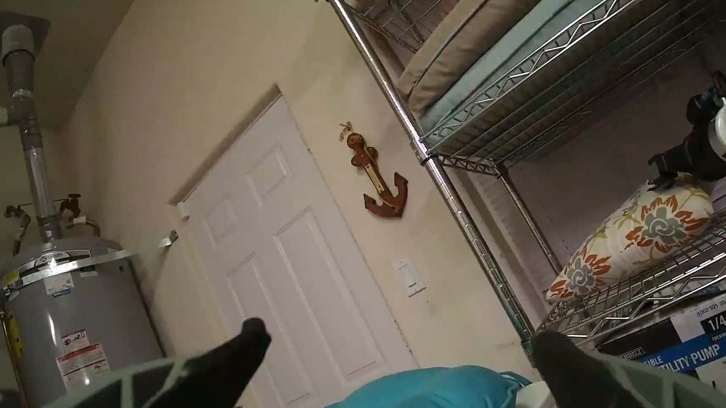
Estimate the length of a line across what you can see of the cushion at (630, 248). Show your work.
Real size ≈ 9.8 cm
Edge pixels: (605, 222), (647, 267)
Apparent size = √((647 − 605)² + (267 − 222)²) = 62 px
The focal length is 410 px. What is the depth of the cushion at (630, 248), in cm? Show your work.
Distance = focal length × real size ÷ apparent size = 410 × 9.8 ÷ 62 = 64.8 cm
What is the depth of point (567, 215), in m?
1.13
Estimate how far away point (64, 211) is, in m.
2.16
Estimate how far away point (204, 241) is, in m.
1.83
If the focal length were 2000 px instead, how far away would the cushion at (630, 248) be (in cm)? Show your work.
Distance = focal length × real size ÷ apparent size = 2000 × 9.8 ÷ 62 = 316.1 cm
